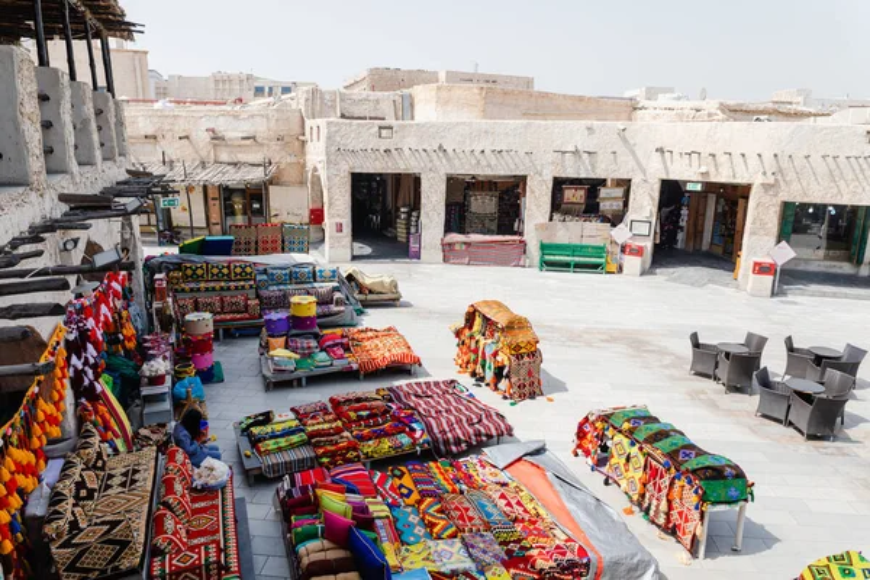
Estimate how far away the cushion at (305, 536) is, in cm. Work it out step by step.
Edges: (292, 538), (323, 528)
Actual size ≈ 30.7 cm
Size in pixels = √((323 − 292)² + (538 − 528)²) = 33 px
Focal length ≈ 600 px
Depth = focal length × actual size ÷ size in pixels = 600 × 30.7 ÷ 33 = 558.2 cm
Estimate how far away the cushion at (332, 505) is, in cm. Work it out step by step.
Edges: (317, 499), (352, 508)
Actual size ≈ 34.8 cm
Size in pixels = √((352 − 317)² + (508 − 499)²) = 36 px
Depth = focal length × actual size ÷ size in pixels = 600 × 34.8 ÷ 36 = 580.0 cm
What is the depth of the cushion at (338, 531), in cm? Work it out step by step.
Edges: (322, 515), (353, 526)
Actual size ≈ 30.1 cm
Size in pixels = √((353 − 322)² + (526 − 515)²) = 33 px
Depth = focal length × actual size ÷ size in pixels = 600 × 30.1 ÷ 33 = 547.3 cm
